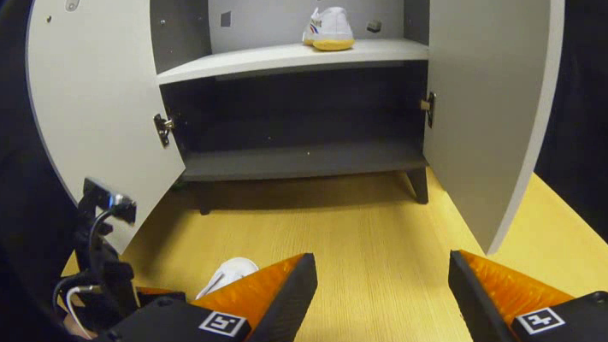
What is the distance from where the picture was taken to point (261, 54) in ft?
1.442

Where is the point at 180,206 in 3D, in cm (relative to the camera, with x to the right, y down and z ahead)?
(-30.7, 10.4, 61.4)

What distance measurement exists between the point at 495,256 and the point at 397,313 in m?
0.201

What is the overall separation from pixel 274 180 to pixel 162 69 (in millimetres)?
384

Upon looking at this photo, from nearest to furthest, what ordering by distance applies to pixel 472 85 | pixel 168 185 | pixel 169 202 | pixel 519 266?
pixel 472 85 < pixel 519 266 < pixel 168 185 < pixel 169 202

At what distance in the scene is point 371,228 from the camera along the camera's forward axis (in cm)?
47.8

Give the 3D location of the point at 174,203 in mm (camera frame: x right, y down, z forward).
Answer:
(-331, 98, 627)

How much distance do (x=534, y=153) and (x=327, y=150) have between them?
383 millimetres

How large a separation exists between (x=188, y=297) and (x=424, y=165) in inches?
19.10

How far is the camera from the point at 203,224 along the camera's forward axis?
551 millimetres

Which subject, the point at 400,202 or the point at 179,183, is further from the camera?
the point at 179,183

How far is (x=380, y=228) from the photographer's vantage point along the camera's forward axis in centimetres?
47.3

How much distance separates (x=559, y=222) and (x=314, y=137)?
558 millimetres

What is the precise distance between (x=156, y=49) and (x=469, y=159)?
1.751 ft

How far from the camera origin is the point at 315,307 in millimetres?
356

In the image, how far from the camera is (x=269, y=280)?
0.415 ft

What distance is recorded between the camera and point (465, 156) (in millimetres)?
272

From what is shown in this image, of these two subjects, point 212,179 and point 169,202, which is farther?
point 169,202

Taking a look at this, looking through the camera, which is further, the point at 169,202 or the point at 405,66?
the point at 169,202

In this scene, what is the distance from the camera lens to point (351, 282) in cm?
38.5

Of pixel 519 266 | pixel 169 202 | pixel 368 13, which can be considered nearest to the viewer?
pixel 519 266

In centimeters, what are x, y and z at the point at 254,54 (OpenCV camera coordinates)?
(-10.4, -23.5, 45.9)

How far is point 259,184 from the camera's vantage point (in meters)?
0.664
